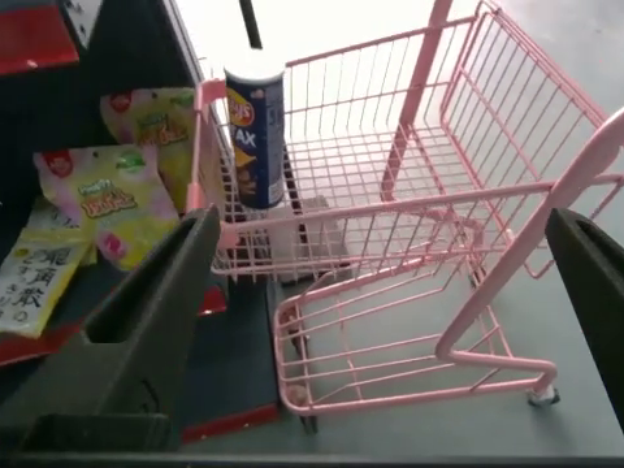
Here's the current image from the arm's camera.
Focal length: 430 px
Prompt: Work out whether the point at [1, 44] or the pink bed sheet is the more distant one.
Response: Not in frame.

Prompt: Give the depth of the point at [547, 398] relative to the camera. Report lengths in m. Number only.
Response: 1.031

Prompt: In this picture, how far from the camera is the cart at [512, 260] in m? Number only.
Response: 0.493

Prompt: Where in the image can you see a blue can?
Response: [255, 137]

